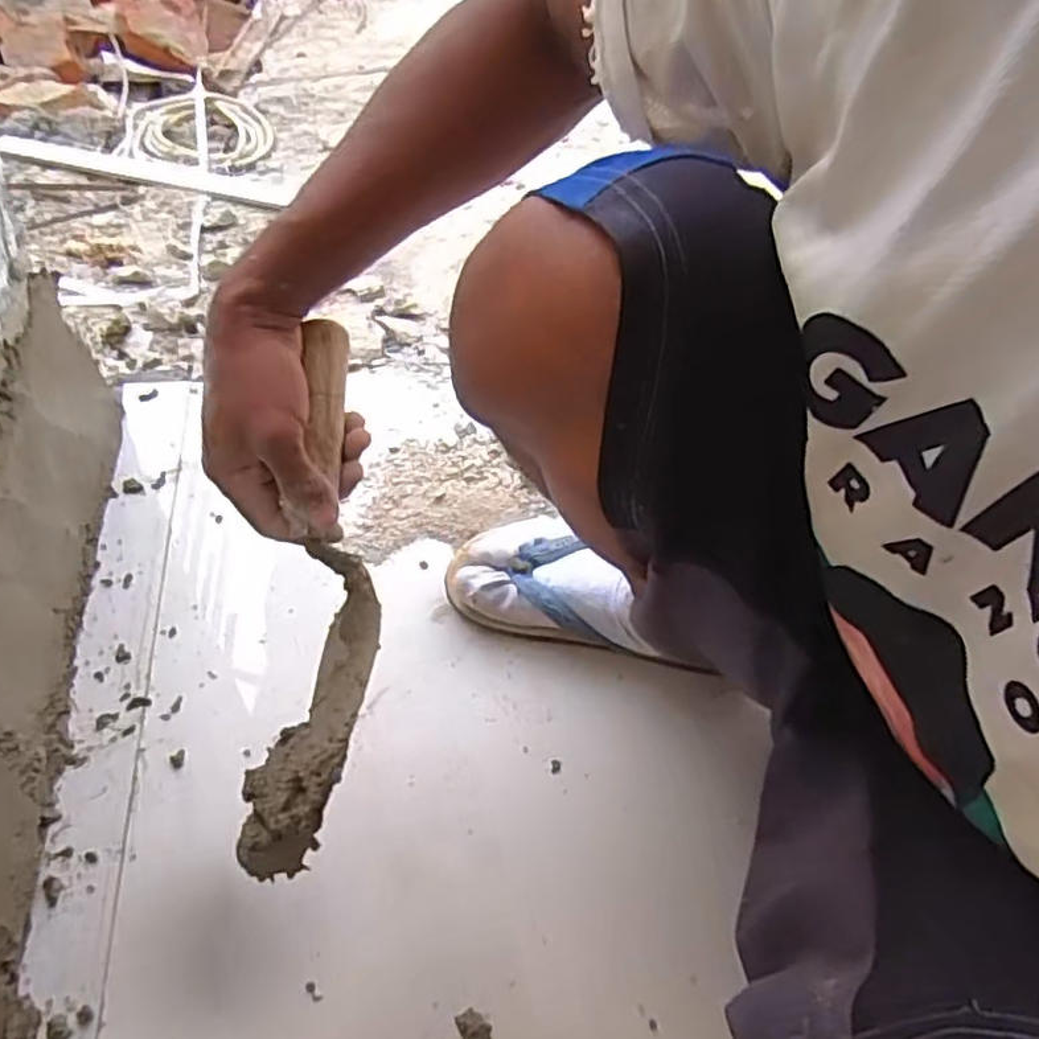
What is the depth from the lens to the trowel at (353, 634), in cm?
44.0
